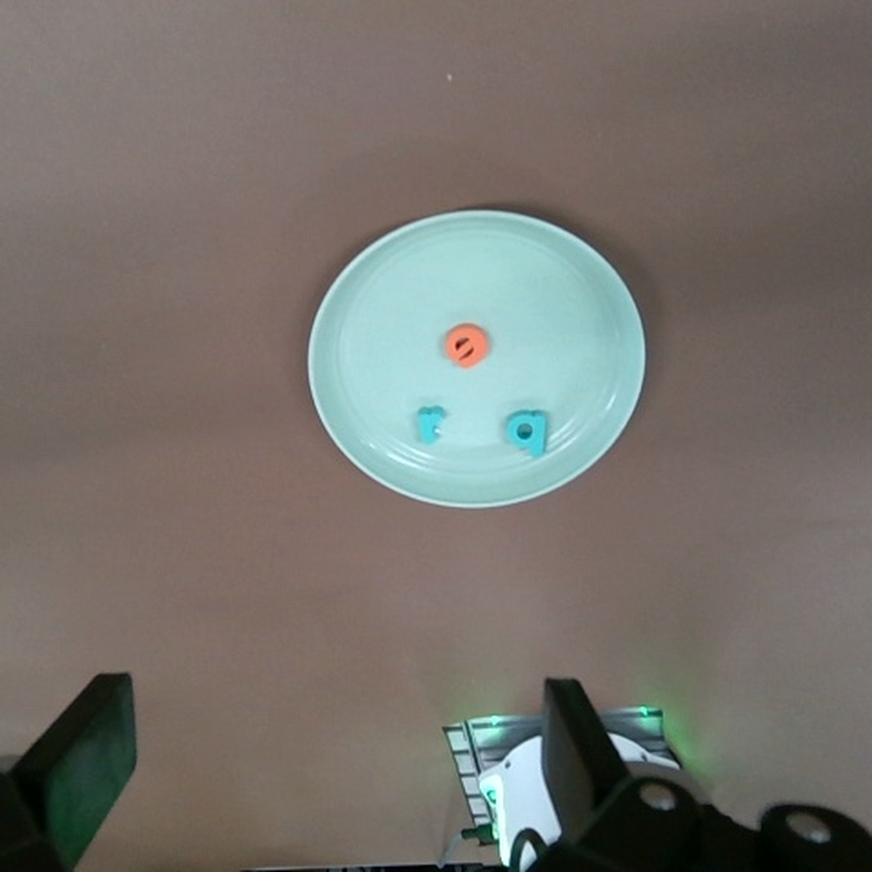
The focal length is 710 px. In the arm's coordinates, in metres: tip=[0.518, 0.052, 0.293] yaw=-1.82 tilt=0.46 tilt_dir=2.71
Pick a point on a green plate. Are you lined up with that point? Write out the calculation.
Green plate: pixel (387, 307)
Going straight down, the gripper lands at: (411, 274)
Gap right in the picture: about -0.014 m
Gap up in the picture: about -0.022 m
Picture right, in the arm's axes = (cos(yaw), sin(yaw)) = (cos(-1.82), sin(-1.82)) = (-0.247, -0.969)
Picture up, in the arm's axes = (-sin(yaw), cos(yaw)) = (0.969, -0.247)
Move = gap right * picture right + gap up * picture up = -0.014 * (-0.247, -0.969) + (-0.022) * (0.969, -0.247) = (-0.018, 0.019) m
New position = tip + move = (0.518, 0.052) + (-0.018, 0.019) = (0.500, 0.071) m
Length of the move = sqrt((-0.018)^2 + 0.019^2) = 0.026 m
Lined up (within 0.02 m)? 0.026 >= 0.02, so no
